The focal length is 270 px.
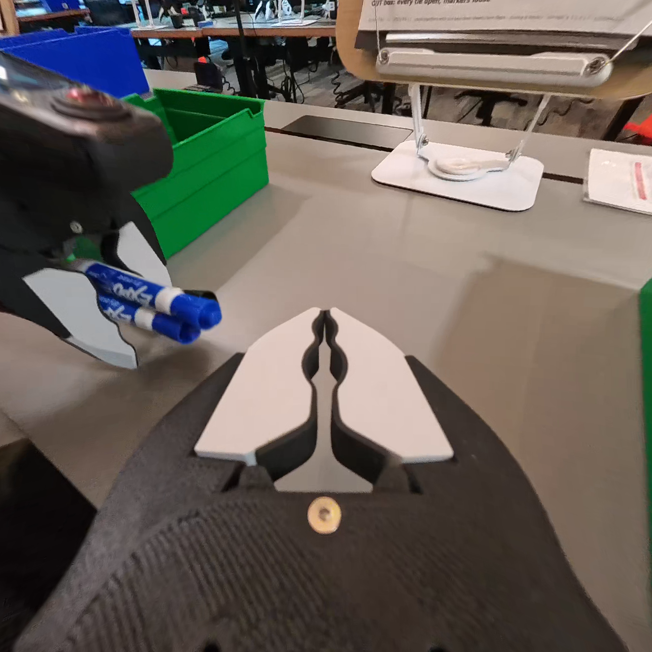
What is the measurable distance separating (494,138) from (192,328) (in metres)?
0.601

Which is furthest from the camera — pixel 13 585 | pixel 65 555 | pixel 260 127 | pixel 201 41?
pixel 201 41

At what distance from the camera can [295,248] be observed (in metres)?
0.330

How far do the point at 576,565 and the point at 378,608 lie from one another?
19.1cm

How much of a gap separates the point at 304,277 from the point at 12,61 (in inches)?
8.70

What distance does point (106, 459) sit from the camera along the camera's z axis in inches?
7.64

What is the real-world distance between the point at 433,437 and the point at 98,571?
0.071 m

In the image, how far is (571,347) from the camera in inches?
9.07

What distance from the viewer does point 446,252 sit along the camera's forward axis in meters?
0.312

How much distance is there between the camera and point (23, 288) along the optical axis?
14.6 centimetres

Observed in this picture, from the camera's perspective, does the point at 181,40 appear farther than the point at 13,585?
Yes

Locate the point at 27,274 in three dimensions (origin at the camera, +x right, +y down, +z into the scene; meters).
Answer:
(-0.160, -0.027, 0.147)

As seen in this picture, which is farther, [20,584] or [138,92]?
[138,92]

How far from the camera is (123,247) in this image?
0.626ft

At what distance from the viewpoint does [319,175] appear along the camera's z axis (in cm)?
44.0

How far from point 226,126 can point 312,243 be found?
164mm

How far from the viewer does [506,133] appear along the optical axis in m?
0.498

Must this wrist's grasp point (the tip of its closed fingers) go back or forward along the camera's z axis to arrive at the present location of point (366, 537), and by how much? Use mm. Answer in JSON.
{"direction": "back", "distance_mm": 98}

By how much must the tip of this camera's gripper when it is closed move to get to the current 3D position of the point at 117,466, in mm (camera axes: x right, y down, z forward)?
(-145, 105, 45)

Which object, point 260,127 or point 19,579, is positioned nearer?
point 19,579

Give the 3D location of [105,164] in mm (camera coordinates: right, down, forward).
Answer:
(-82, -60, 101)

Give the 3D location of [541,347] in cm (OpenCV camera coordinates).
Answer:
(18.2, 1.8, 23.2)

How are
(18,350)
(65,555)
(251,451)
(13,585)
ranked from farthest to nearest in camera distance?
(18,350), (65,555), (13,585), (251,451)

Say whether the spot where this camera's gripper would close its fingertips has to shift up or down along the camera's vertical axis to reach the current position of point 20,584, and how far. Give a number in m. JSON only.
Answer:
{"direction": "down", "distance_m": 0.171}

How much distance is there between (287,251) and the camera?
0.328 metres

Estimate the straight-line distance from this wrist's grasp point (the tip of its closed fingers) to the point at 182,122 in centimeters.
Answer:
48.1

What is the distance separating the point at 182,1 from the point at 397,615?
355.1 cm
